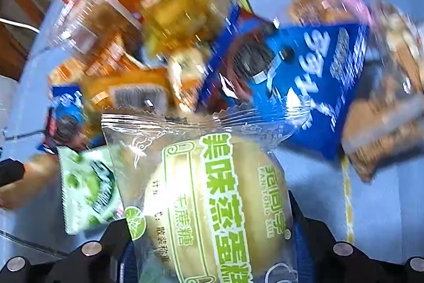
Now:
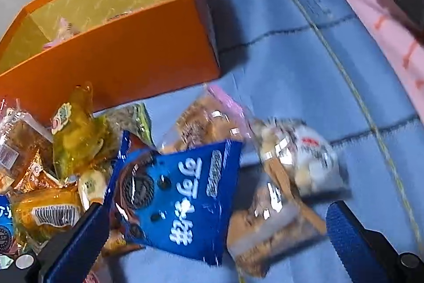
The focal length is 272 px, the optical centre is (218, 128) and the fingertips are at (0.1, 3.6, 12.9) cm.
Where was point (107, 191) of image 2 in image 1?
[205, 70]
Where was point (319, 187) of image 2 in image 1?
out of view
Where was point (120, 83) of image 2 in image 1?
out of view
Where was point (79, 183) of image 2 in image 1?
[168, 65]
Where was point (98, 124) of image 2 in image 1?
[200, 2]
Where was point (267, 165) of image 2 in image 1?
[395, 54]
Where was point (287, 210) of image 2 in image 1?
[416, 102]
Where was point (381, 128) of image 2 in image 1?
out of view
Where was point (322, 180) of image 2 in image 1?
out of view
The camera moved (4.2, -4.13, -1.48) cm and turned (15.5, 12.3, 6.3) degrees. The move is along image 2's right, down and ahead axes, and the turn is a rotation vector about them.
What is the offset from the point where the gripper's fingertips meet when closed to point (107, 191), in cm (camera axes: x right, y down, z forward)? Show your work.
In image 1: (205, 70)
Lens distortion: too large to triangulate
Estimated depth: about 21.3 cm
Right of the camera: about -9.4 cm
Down from the camera: about 5.3 cm
From the fingertips = (right, down, depth) - fingertips = (-9.4, 5.3, 21.3) - (0.1, 3.6, 12.9) = (-9.5, 1.7, 8.4) cm
Is that point where the fingertips would close? no
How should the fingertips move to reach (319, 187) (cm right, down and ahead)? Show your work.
In image 1: out of view, so can't triangulate
Estimated depth: about 18.0 cm
Right of the camera: about 7.1 cm
Down from the camera: about 4.1 cm
From the fingertips = (right, down, depth) - fingertips = (7.1, 4.1, 18.0) - (0.1, 3.6, 12.9) = (7.0, 0.5, 5.1) cm
Is that point where the fingertips would close? no
